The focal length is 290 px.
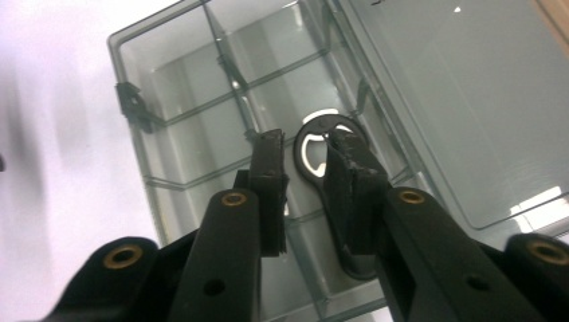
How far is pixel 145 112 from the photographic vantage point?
19.1 cm

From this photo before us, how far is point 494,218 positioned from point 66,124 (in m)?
0.300

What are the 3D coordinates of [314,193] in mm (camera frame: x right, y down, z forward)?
(19, 21, 181)

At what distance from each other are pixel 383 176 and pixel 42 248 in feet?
0.812

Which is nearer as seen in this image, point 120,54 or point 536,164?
point 536,164

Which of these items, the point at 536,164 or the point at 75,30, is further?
the point at 75,30

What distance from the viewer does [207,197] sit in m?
0.194

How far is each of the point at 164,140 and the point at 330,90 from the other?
12.2 cm

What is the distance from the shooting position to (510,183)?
6.44 inches

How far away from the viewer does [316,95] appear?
19.5 centimetres

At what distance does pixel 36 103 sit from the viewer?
234mm

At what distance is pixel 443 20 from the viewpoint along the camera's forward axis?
0.189 meters

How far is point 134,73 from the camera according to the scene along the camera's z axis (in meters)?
0.202

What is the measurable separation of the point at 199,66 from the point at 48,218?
157mm

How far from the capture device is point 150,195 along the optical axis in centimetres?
19.7

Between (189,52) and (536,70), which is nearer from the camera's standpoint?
(536,70)

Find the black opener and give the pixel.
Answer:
(322, 167)

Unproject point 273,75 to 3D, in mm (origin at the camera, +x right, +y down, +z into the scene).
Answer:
(-8, -59, 204)
